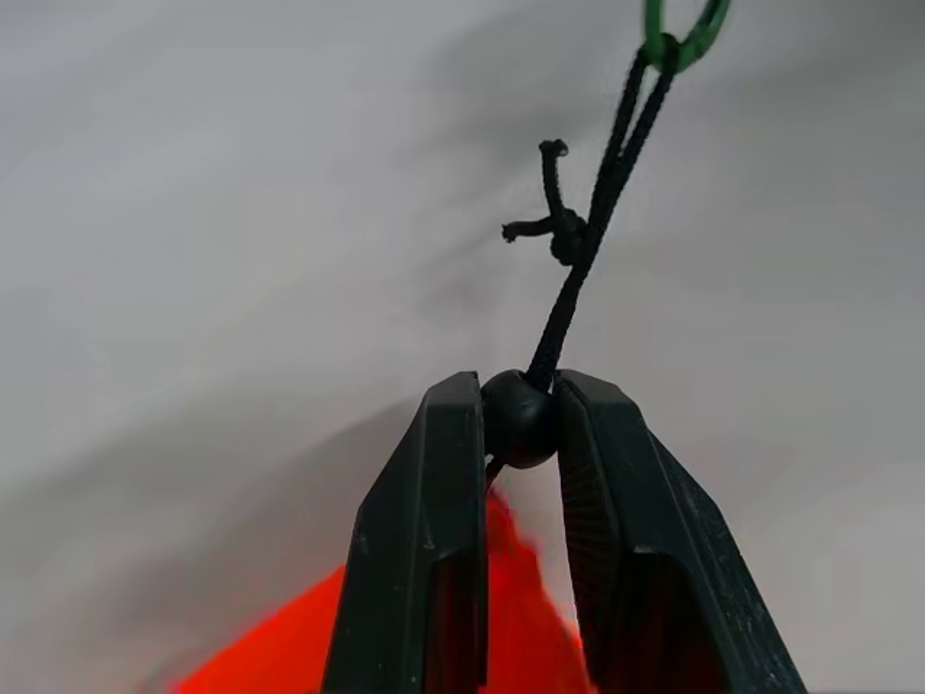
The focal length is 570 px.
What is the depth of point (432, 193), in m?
0.148
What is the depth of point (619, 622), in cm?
6.5
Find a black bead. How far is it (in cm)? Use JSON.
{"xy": [519, 420], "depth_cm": 9.3}
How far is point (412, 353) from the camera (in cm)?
12.9
